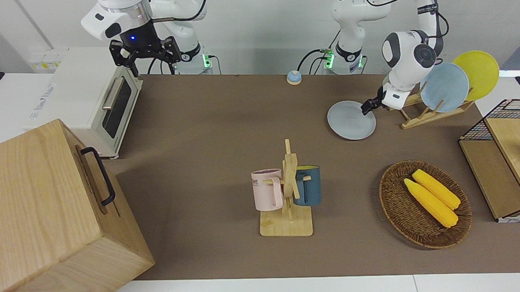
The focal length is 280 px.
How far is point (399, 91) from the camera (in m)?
0.899
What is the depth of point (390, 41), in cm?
86.5
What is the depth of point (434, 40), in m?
0.863
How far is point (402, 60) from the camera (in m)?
0.838
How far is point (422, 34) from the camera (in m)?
0.864
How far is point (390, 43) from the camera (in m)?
0.863
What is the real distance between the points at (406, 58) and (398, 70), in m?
0.045
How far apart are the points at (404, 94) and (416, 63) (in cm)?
13.3
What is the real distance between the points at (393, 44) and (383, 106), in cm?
31.6
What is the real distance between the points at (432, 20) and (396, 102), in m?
0.267
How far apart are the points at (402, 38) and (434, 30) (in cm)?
11.8
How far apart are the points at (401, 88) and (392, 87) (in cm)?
2.5
